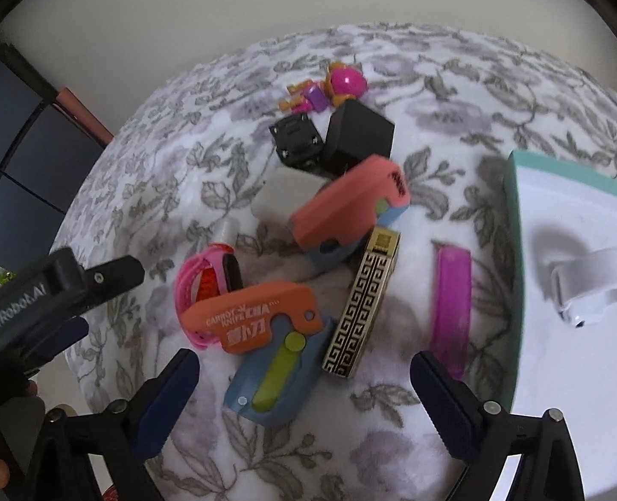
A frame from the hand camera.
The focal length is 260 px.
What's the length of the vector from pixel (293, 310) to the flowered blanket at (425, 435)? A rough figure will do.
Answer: 0.10 m
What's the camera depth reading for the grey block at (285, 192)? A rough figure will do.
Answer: 0.16 m
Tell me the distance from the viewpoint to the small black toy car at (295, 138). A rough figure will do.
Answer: 0.18 m
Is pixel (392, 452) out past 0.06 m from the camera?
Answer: yes
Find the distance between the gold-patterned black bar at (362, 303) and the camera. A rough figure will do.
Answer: 0.13 m
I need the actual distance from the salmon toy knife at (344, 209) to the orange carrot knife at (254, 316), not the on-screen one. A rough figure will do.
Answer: 0.07 m
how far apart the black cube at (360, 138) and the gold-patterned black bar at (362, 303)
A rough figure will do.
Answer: 0.10 m
